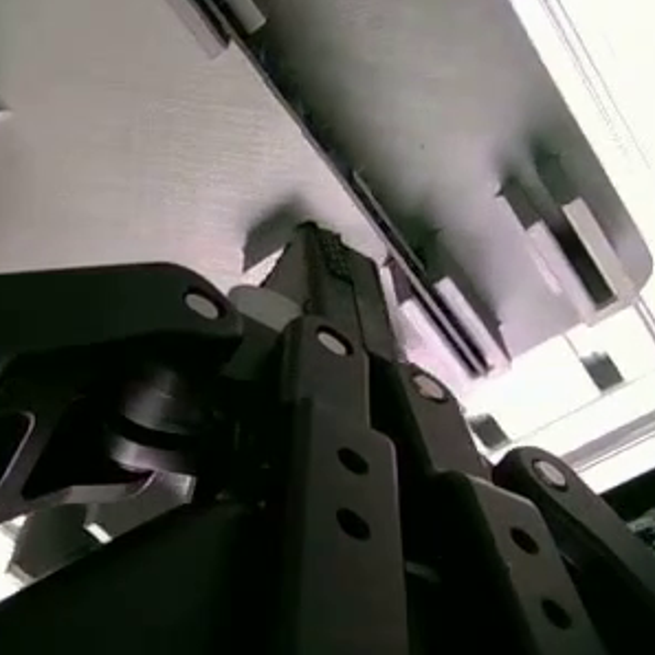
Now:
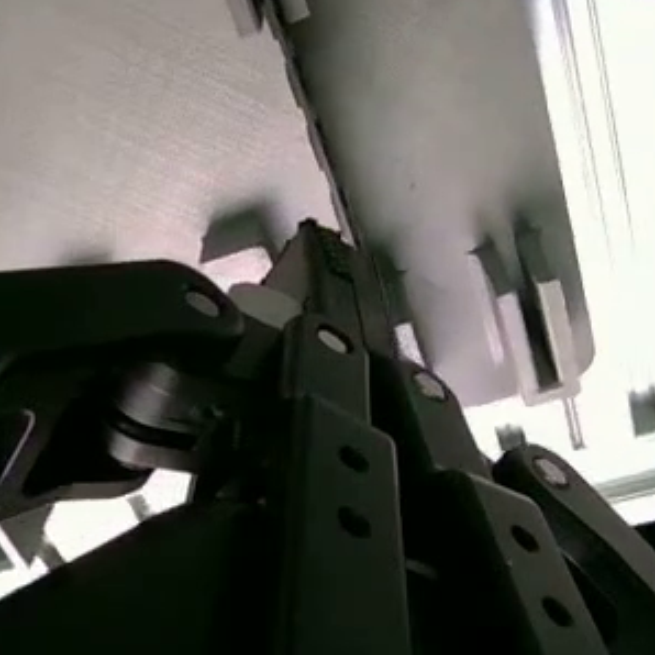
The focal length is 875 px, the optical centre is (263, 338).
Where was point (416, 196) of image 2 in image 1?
[428, 155]
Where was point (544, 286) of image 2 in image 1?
[568, 208]
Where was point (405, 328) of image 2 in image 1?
[447, 283]
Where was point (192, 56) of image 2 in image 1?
[183, 87]
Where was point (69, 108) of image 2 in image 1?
[91, 165]
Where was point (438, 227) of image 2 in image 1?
[458, 178]
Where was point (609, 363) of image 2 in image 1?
out of view
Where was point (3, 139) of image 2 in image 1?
[44, 208]
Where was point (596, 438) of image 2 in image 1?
out of view
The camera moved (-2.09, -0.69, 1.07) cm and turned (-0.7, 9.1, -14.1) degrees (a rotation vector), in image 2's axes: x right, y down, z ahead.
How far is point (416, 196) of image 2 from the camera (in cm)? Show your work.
In image 1: (428, 155)
Lens distortion: small
Without the rotation = (428, 155) rotated by (0.7, -9.1, 14.1) degrees = (329, 176)
Shift in x = 329 − 416 = -87 px
Pixels from centre = 329 − 263 = 66 px
Depth = (focal length × move right − pixels from centre × move ahead) / shift = (875 × (-2.09) − 66 × 1.07) / (-87) = (-1828.75 − 70.62) / (-87) = -1899.37 / (-87) = 21.8 cm
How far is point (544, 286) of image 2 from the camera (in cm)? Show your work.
In image 1: (568, 208)
Lens distortion: small
Without the rotation = (568, 208) rotated by (0.7, -9.1, 14.1) degrees = (443, 261)
Shift in x = 443 − 544 = -101 px
Pixels from centre = 443 − 263 = 180 px
Depth = (focal length × move right − pixels from centre × move ahead) / shift = (875 × (-2.09) − 180 × 1.07) / (-101) = (-1828.75 − 192.6) / (-101) = -2021.35 / (-101) = 20.0 cm
